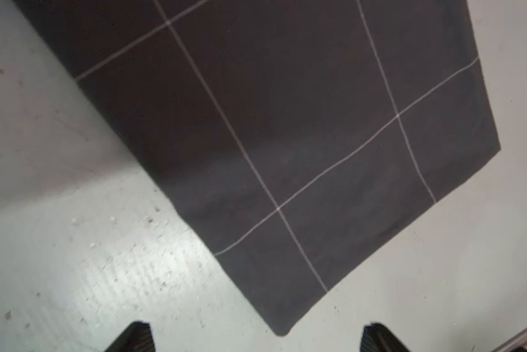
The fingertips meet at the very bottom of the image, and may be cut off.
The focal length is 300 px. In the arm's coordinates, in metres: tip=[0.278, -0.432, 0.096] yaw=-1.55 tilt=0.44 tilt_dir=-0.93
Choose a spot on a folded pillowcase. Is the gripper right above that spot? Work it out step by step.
Folded pillowcase: pixel (267, 91)
Going straight down, the gripper lands at: (205, 239)
Error right in the picture ≈ 0.034 m
Error up in the picture ≈ 0.073 m
Picture right, in the arm's axes = (cos(yaw), sin(yaw)) = (cos(-1.55), sin(-1.55)) = (0.021, -1.000)
Picture up, in the arm's axes = (-sin(yaw), cos(yaw)) = (1.000, 0.021)
Move = error right × picture right + error up × picture up = 0.034 × (0.021, -1.000) + 0.073 × (1.000, 0.021) = (0.074, -0.032) m
New position = tip + move = (0.278, -0.432) + (0.074, -0.032) = (0.352, -0.464) m
Length of the move = √(0.074² + (-0.032)²) = 0.081 m
Lined up (within 0.02 m)? 0.081 ≥ 0.02, so no
